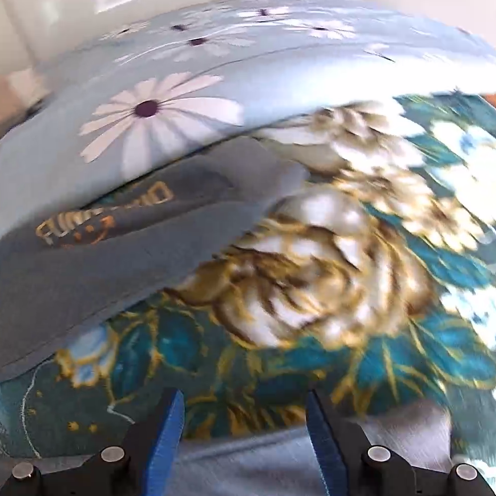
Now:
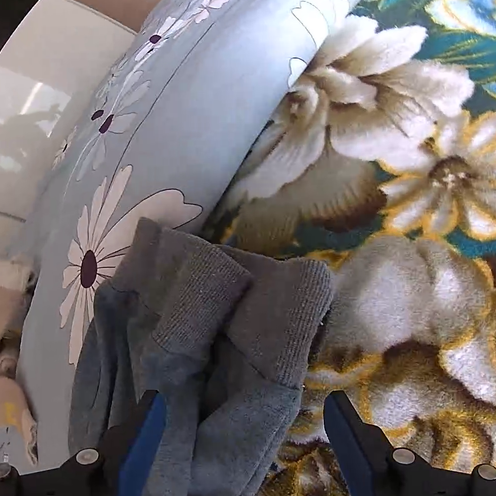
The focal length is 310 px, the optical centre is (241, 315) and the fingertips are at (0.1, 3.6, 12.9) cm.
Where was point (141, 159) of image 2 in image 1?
[230, 79]
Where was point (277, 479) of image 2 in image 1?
[213, 265]
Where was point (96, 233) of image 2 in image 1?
[165, 95]
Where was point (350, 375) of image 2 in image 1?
[284, 227]
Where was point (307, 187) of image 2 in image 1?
[307, 151]
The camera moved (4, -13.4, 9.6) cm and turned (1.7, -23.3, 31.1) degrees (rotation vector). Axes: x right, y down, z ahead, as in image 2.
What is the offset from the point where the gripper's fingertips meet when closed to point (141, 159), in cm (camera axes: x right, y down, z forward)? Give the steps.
In image 1: (230, 79)
Lens distortion: too large to triangulate
Estimated depth ≈ 21.2 cm
Right of the camera ≈ -7.9 cm
Down from the camera ≈ -12.2 cm
From the fingertips = (right, down, depth) − fingertips = (-7.9, -12.2, 21.2) − (0.1, 3.6, 12.9) = (-8.0, -15.8, 8.3) cm
Between the fingers? no
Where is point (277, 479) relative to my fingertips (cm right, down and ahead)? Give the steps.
In image 1: (213, 265)
Lens distortion: too large to triangulate
Estimated depth ≈ 15.0 cm
Right of the camera ≈ 1.9 cm
Down from the camera ≈ 8.8 cm
From the fingertips = (right, down, depth) − fingertips = (1.9, 8.8, 15.0) − (0.1, 3.6, 12.9) = (1.8, 5.2, 2.1) cm
Between the fingers? no
